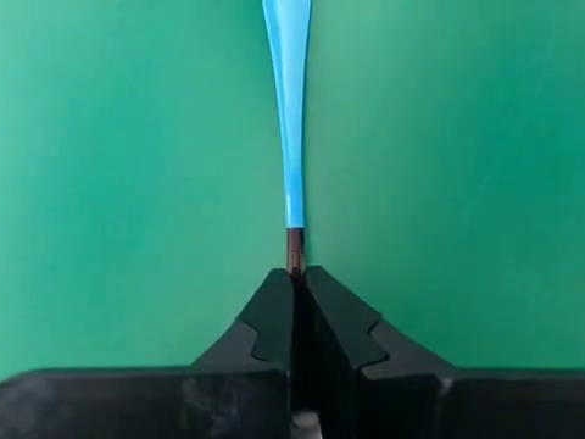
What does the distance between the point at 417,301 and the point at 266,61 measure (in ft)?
0.274

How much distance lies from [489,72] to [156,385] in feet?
0.386

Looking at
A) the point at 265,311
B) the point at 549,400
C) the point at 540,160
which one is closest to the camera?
the point at 549,400

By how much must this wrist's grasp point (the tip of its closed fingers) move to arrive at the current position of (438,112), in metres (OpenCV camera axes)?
(0.037, -0.049, 0.002)

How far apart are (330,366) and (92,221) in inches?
3.29

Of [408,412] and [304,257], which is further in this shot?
[304,257]

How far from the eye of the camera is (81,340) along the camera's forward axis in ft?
0.343

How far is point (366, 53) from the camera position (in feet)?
0.395

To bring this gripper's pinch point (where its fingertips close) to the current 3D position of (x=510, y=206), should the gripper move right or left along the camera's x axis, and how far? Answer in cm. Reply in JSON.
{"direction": "right", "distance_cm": 5.1}

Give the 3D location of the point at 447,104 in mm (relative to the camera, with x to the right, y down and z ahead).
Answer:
(43, -32, 112)

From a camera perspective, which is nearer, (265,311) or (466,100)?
(265,311)

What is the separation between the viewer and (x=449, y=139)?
0.357 ft

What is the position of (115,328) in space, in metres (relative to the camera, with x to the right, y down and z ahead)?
(-0.049, 0.030, 0.104)

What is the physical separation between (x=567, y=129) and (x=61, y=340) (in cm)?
14.6

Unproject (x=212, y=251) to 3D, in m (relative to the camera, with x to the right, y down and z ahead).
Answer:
(-0.022, 0.009, 0.108)

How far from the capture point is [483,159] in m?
0.106

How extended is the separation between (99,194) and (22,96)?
4.8cm

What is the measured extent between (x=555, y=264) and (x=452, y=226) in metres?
0.024

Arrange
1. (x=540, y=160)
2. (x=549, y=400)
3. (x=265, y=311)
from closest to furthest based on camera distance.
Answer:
1. (x=549, y=400)
2. (x=265, y=311)
3. (x=540, y=160)

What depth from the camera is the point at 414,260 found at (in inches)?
3.94

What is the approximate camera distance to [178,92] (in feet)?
0.408

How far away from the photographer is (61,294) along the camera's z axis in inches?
4.31

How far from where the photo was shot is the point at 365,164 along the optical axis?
110 mm

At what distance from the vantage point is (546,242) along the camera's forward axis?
9.8cm

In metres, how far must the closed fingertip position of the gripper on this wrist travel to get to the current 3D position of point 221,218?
0.030
